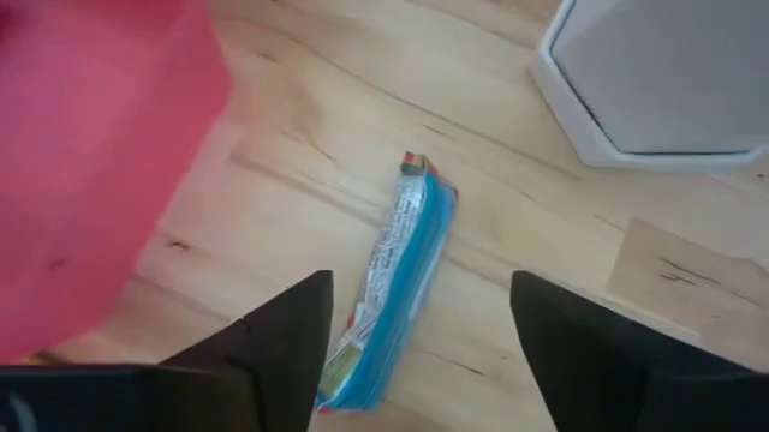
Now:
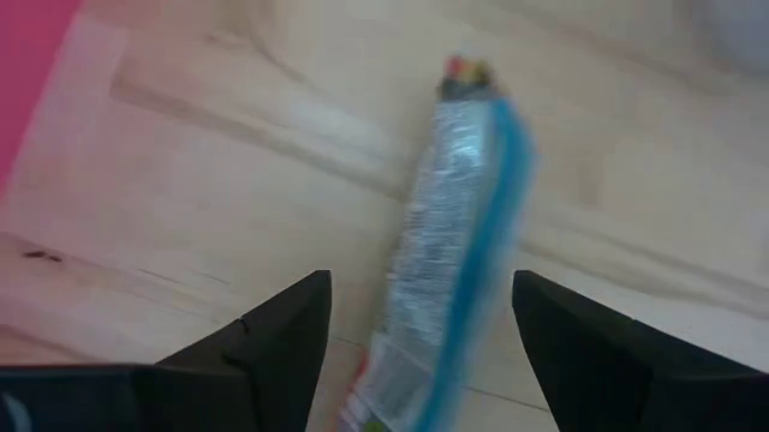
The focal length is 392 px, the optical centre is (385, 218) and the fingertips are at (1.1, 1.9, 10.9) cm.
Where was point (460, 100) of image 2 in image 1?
[411, 174]
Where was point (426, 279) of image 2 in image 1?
[386, 268]
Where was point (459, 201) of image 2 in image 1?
[405, 226]
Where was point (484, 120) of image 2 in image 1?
[422, 185]
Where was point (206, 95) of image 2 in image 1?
[280, 164]
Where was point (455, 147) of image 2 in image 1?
[407, 197]
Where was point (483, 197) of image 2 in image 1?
[417, 224]
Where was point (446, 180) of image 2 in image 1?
[400, 215]
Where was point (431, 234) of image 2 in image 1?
[390, 243]
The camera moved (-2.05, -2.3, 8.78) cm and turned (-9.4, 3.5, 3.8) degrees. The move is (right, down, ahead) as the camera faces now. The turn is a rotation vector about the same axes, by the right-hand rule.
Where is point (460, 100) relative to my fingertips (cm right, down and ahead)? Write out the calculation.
Same point in image 1: (411, 174)
Lens distortion: small
Corrected for the turn = (411, 174) rotated by (9.4, -3.5, -3.8) degrees = (382, 106)
Disparity in x = 382 − 460 = -78 px
Pixels from centre = 382 − 385 = -3 px
Depth = (focal length × move right − pixels from centre × move ahead) / disparity = (392 × (-2.05) − (-3) × 8.78) / (-78) = (-803.6 − (-26.34)) / (-78) = -777.26 / (-78) = 10.0 cm
Right of the camera = (x − centre x) × depth / focal length = (460 − 385) × 10.0 / 392 = 1.9 cm
Down from the camera = (y − centre y) × depth / focal length = (100 − 218) × 10.0 / 392 = -3.0 cm
From the fingertips = (right, down, depth) − fingertips = (1.9, -3.0, 10.0) − (1.1, 1.9, 10.9) = (0.8, -4.9, -0.9) cm
Between the fingers? no
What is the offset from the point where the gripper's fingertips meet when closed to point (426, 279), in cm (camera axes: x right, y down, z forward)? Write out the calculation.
Same point in image 1: (386, 268)
Lens distortion: small
Corrected for the turn = (386, 268) rotated by (9.4, -3.5, -3.8) degrees = (363, 204)
Disparity in y = 204 − 279 = -75 px
Pixels from centre = 204 − 218 = -14 px
Depth = (focal length × move down − pixels from centre × move ahead) / disparity = (392 × (-2.3) − (-14) × 8.78) / (-75) = (-901.6 − (-122.92)) / (-75) = -778.68 / (-75) = 10.4 cm
Right of the camera = (x − centre x) × depth / focal length = (426 − 385) × 10.4 / 392 = 1.1 cm
Down from the camera = (y − centre y) × depth / focal length = (279 − 218) × 10.4 / 392 = 1.6 cm
From the fingertips = (right, down, depth) − fingertips = (1.1, 1.6, 10.4) − (1.1, 1.9, 10.9) = (0.0, -0.3, -0.5) cm
Between the fingers? yes
